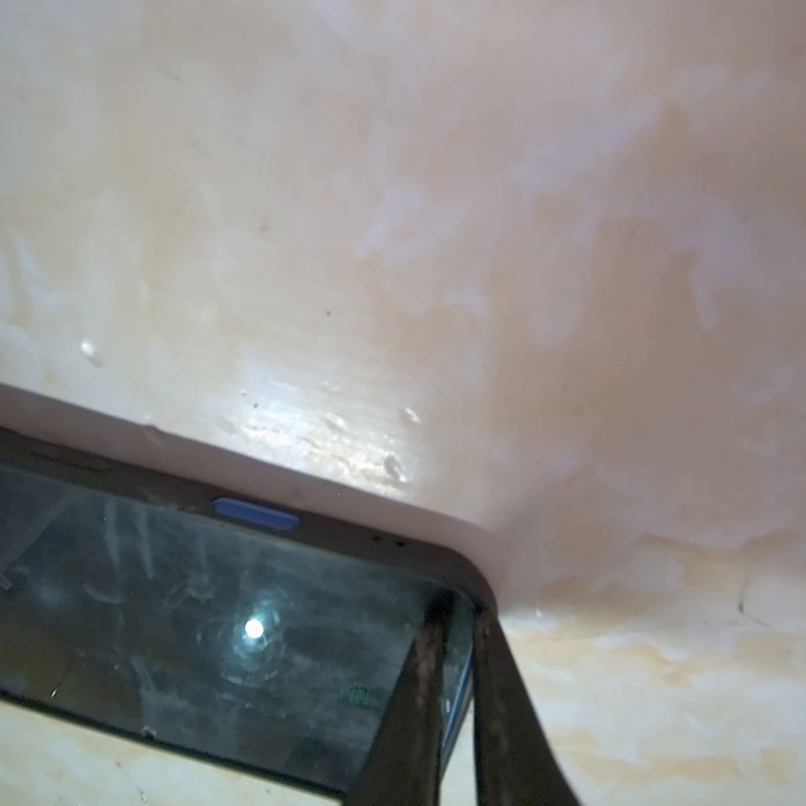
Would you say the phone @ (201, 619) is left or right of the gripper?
left

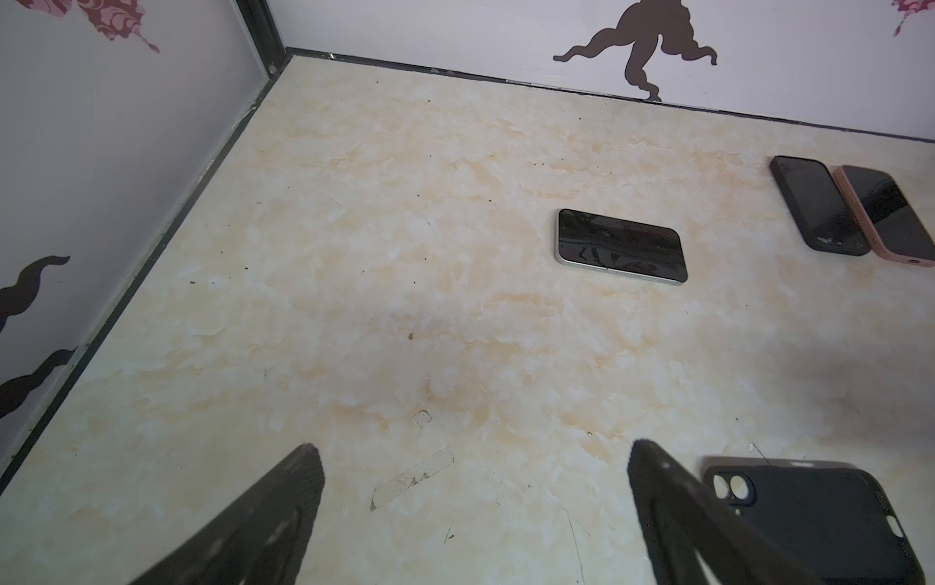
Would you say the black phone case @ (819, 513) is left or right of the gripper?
right

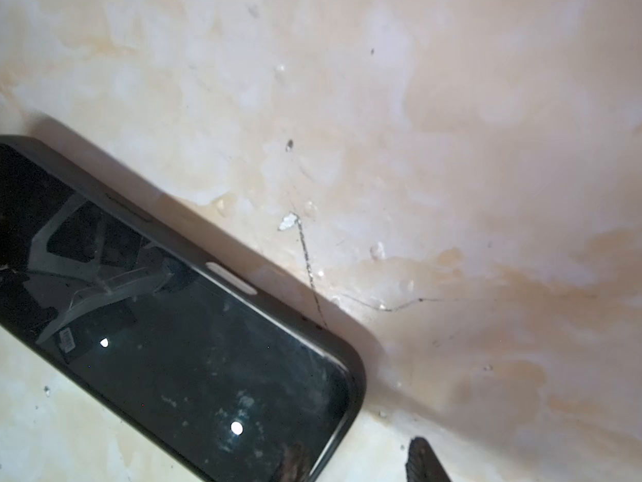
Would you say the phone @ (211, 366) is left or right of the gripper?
left

